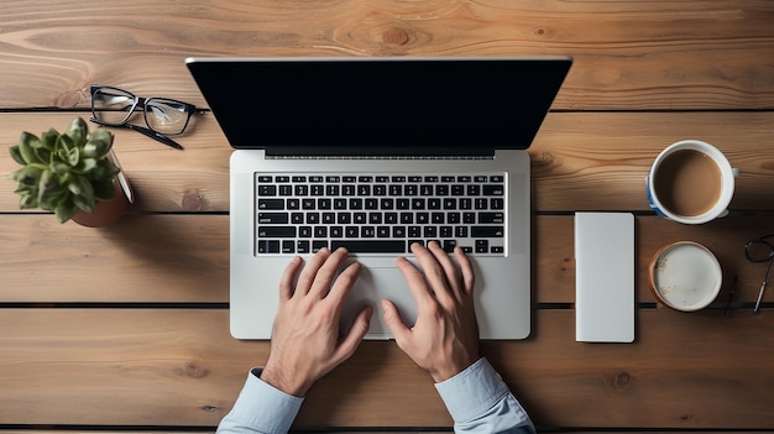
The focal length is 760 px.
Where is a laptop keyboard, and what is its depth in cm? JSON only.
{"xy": [378, 213], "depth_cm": 84.4}
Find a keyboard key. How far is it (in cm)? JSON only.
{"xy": [370, 246], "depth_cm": 84.3}
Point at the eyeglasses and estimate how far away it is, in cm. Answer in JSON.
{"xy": [152, 111], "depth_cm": 87.3}
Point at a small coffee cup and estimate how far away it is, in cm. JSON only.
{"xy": [690, 182], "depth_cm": 82.0}
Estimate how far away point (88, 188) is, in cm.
71.8
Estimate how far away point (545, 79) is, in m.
0.704
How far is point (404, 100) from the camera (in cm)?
74.7
